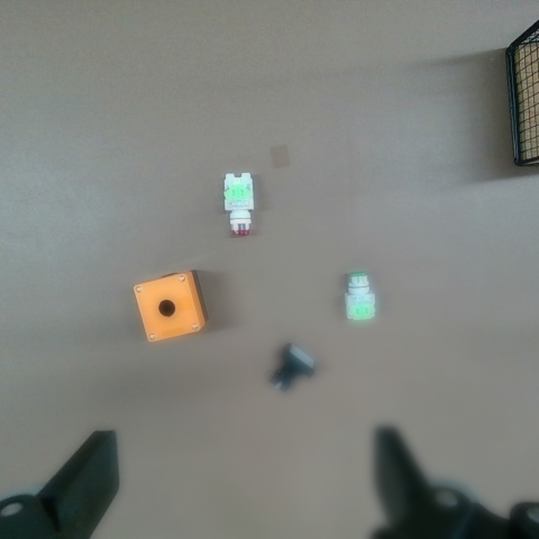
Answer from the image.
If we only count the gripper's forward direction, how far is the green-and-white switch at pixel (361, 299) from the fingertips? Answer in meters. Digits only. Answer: 0.423
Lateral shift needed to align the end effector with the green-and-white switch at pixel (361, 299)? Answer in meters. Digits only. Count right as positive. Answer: 0.123
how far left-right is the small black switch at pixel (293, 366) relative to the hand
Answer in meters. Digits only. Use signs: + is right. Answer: 0.033
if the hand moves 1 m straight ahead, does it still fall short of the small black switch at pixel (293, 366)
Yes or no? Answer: No
